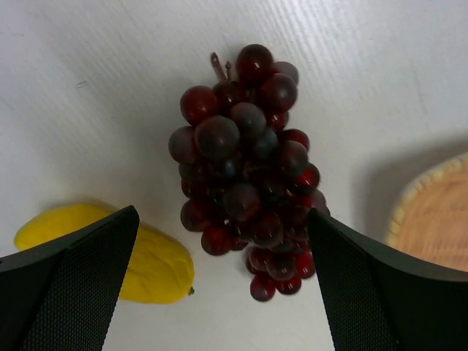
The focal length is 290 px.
What lateral correction lines the TCP up with the yellow oblong fruit?
5 cm left
